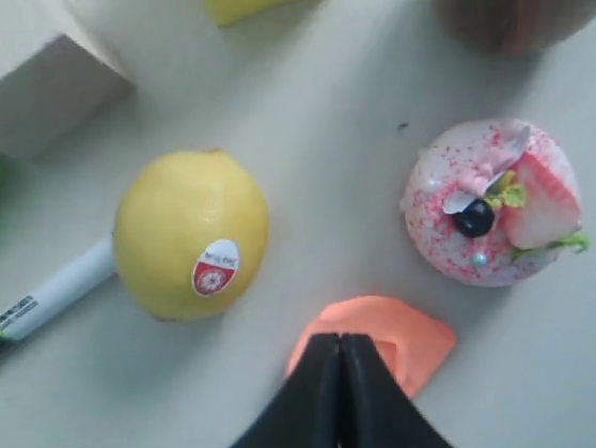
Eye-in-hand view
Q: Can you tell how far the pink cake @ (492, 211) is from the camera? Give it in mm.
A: ~200 mm
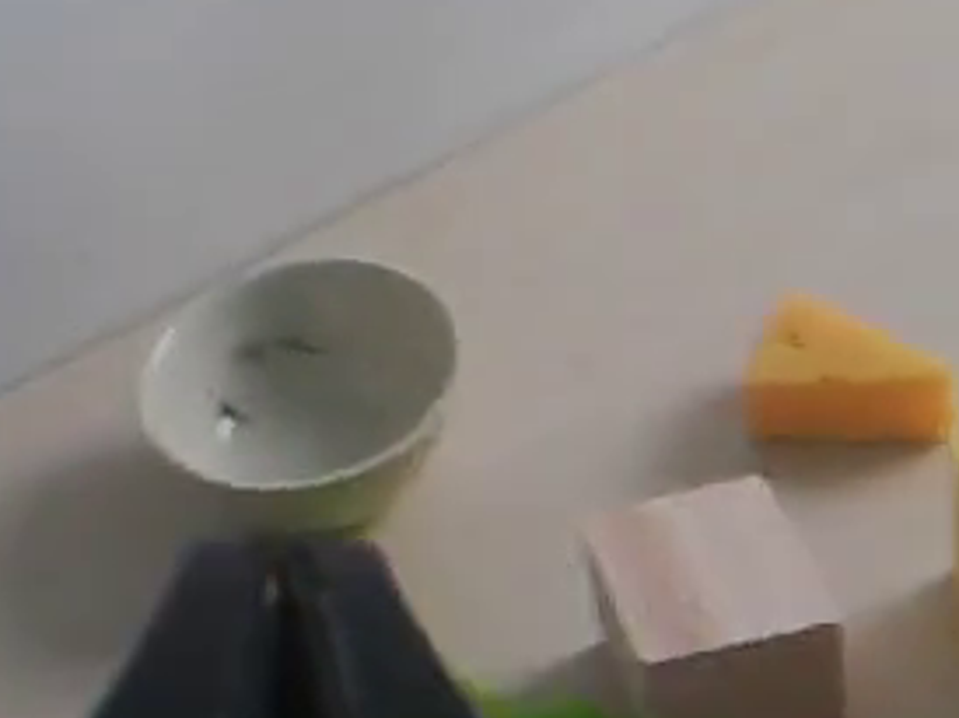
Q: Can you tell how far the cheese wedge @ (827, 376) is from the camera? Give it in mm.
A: ~630 mm
